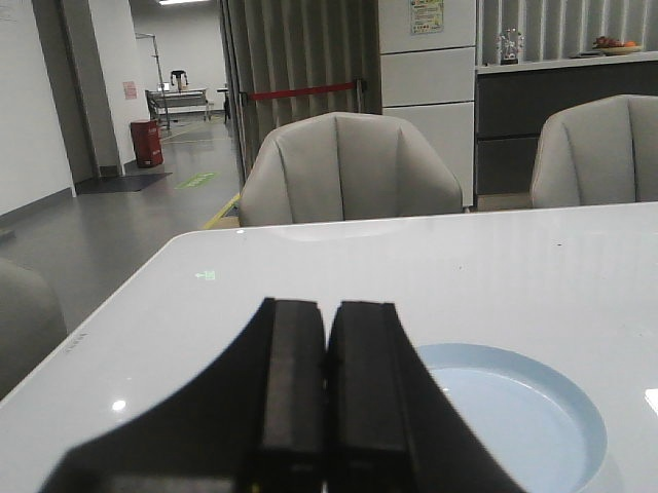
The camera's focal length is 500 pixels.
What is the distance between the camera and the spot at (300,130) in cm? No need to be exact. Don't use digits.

one hundred nineteen centimetres

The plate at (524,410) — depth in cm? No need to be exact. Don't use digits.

forty centimetres

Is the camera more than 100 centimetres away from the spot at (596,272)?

no

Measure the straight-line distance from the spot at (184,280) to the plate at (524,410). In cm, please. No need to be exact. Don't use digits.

forty-nine centimetres

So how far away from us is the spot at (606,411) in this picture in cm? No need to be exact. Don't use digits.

thirty-nine centimetres

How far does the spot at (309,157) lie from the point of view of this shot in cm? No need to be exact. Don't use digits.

one hundred eighteen centimetres

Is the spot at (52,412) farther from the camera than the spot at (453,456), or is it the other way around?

the spot at (52,412)

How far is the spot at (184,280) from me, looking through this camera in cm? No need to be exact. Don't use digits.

seventy-two centimetres

